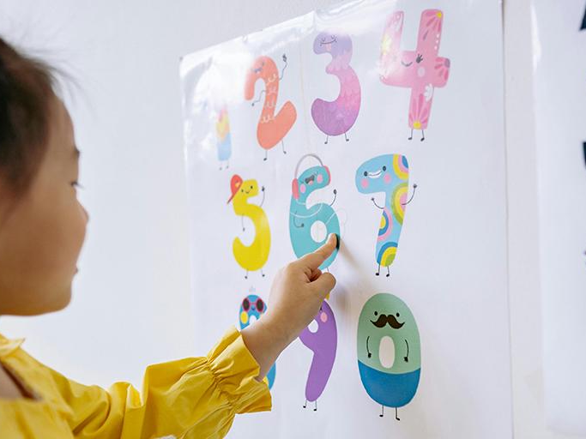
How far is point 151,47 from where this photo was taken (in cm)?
89

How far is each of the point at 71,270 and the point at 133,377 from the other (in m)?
0.48

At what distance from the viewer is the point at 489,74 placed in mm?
502

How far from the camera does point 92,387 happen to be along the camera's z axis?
64cm

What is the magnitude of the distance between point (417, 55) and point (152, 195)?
48 cm

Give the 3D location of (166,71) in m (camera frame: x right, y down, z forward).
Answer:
(-0.17, -0.20, 0.86)

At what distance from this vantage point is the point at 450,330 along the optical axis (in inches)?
21.1

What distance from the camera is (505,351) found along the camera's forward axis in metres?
0.50

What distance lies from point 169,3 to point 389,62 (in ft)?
1.31

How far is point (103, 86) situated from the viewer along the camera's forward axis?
99 centimetres

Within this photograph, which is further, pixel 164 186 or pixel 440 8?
pixel 164 186

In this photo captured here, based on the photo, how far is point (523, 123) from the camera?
49cm

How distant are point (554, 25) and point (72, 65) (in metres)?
0.79

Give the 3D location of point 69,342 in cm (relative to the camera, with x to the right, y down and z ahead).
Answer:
(-38, 21, 110)

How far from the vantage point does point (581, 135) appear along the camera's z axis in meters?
0.44

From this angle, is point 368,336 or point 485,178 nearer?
point 485,178

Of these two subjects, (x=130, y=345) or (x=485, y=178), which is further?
(x=130, y=345)

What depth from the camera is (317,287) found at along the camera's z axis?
24.3 inches

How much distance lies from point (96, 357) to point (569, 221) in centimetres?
81

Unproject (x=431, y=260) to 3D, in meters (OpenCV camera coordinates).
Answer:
(0.12, 0.04, 0.55)

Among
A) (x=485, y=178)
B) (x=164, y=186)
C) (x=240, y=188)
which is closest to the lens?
(x=485, y=178)

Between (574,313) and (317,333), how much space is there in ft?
0.90

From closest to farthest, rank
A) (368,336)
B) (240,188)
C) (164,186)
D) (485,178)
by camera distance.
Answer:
(485,178)
(368,336)
(240,188)
(164,186)
